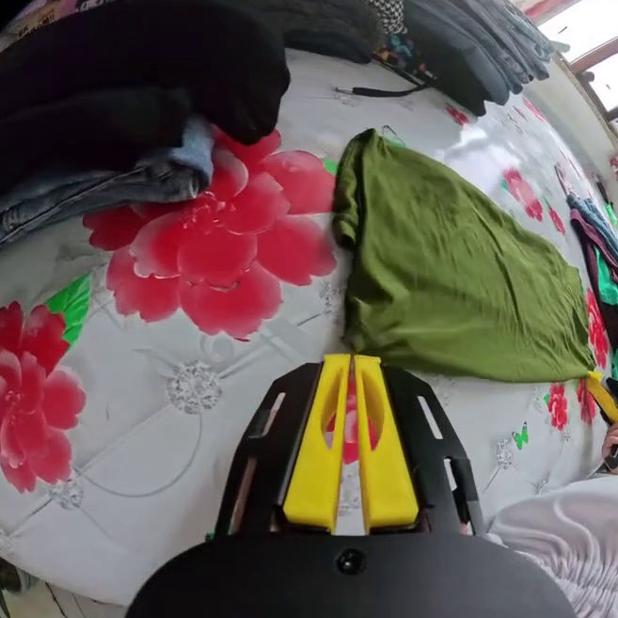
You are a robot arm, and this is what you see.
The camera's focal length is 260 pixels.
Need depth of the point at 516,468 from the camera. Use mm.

Roughly 193 millimeters.

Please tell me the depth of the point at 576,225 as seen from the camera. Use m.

Roughly 0.47 meters.

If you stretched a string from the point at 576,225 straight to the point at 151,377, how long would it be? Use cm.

Roughly 92 centimeters.

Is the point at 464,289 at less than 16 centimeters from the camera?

No.

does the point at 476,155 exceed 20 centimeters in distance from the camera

Yes.

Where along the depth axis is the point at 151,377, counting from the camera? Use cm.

Roughly 15 centimeters.

